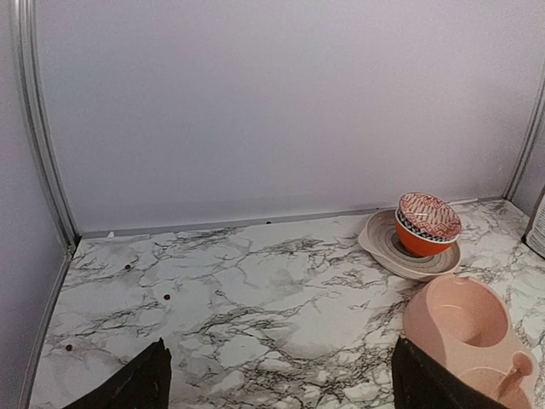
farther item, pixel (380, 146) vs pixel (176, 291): Pixel (380, 146)
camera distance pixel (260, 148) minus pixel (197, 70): 93 mm
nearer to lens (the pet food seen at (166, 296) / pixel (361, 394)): Pixel (361, 394)
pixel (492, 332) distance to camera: 289 mm
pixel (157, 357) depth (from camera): 84 mm
